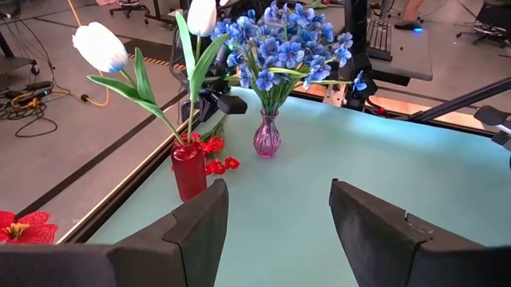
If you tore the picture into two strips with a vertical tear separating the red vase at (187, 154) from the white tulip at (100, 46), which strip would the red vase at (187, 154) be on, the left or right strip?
right
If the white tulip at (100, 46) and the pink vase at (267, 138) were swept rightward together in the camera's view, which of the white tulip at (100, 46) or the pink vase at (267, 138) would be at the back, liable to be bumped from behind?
the white tulip
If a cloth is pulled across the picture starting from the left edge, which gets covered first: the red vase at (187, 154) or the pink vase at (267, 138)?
the red vase
